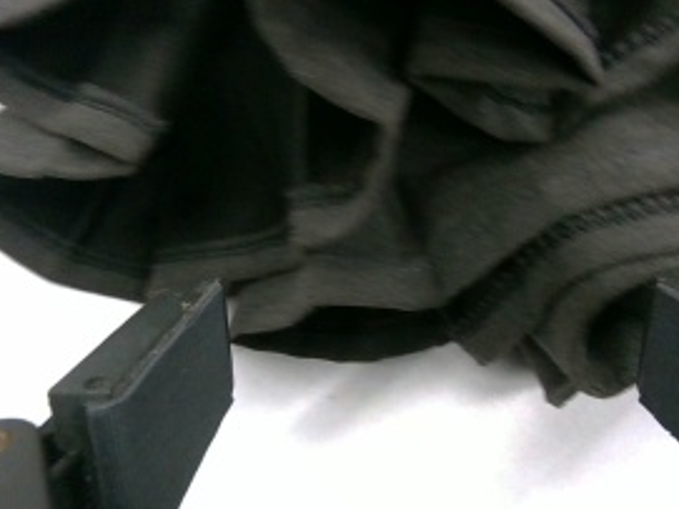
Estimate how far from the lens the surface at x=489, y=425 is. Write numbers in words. Eighteen centimetres
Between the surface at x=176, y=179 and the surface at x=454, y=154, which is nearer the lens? The surface at x=454, y=154
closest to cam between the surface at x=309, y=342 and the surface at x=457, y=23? The surface at x=457, y=23
